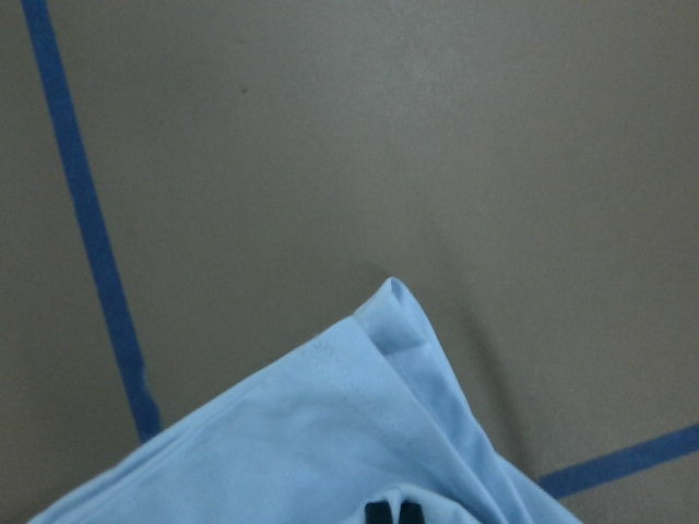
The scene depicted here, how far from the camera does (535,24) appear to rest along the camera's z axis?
0.213 metres

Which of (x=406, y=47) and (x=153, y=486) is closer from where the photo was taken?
(x=153, y=486)

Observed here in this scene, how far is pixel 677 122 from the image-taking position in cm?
20.9

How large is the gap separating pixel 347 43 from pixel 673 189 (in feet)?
0.483

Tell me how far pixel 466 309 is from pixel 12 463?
0.187 metres

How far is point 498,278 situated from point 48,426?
186 mm

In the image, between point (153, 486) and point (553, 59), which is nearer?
point (153, 486)

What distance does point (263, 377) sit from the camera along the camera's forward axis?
19.2 cm

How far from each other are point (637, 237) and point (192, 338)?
0.182m

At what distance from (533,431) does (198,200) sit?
161mm

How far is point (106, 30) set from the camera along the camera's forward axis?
0.697ft

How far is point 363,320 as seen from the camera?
7.50 inches

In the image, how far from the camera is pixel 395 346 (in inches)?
7.37

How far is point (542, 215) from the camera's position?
0.672 feet

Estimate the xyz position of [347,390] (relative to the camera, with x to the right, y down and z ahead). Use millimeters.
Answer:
(-1, 48, 185)

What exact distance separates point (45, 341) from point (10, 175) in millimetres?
70

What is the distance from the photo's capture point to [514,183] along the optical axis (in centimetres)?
20.6

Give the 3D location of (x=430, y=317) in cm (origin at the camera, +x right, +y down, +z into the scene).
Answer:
(3.2, 2.2, 20.0)

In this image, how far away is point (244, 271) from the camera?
20.2 cm

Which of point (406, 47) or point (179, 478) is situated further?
point (406, 47)

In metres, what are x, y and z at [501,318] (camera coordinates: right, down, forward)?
(0.060, 0.023, 0.200)
